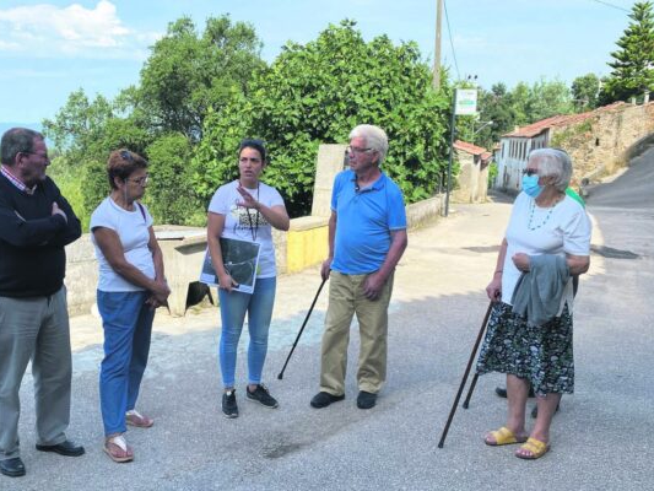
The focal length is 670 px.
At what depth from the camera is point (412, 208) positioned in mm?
13607

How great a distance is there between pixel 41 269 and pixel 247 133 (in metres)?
12.7

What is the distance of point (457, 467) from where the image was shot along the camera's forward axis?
3.70 m

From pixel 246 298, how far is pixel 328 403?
0.93 m

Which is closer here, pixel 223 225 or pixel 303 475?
pixel 303 475

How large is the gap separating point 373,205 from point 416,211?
375 inches

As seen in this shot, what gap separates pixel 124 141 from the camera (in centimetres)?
3123

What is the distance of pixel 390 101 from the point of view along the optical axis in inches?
589

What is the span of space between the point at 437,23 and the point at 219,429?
21.0 metres

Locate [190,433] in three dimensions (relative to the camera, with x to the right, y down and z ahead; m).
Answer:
(-0.84, 1.16, 4.04)

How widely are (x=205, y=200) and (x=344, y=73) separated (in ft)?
17.5

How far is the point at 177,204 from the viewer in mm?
28475

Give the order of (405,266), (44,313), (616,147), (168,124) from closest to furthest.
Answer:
(44,313) < (405,266) < (168,124) < (616,147)

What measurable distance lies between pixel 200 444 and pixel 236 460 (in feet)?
1.01

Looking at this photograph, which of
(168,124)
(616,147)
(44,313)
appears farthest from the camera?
(616,147)

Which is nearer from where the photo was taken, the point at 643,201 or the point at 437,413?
the point at 437,413

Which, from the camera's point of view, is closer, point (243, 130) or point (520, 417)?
point (520, 417)

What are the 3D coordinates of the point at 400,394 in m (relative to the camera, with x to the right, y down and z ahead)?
(0.52, 1.06, 4.81)

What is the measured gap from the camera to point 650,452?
398 cm

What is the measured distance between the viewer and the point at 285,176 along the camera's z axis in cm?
1465

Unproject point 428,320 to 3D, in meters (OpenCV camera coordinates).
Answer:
(1.03, 0.77, 6.93)

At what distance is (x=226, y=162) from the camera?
16100 mm

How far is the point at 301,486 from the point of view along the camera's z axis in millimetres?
3405
